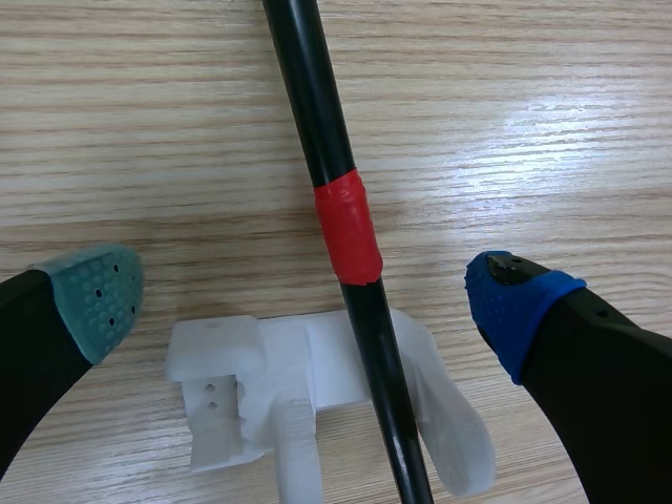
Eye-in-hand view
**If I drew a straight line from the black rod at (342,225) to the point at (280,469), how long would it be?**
0.068 metres.

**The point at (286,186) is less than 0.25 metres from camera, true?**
Yes.

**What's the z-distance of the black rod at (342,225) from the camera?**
0.105 metres.

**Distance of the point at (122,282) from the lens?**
0.103 metres.

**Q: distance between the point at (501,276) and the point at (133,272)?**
0.095 metres.

